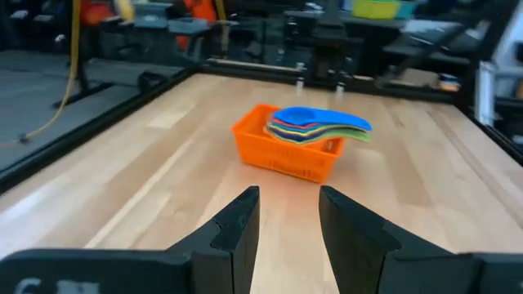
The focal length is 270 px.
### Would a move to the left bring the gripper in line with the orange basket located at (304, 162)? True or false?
false

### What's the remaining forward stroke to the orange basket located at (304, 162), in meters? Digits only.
0.229

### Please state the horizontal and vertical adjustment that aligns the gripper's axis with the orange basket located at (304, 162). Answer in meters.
right by 0.043, down by 0.080

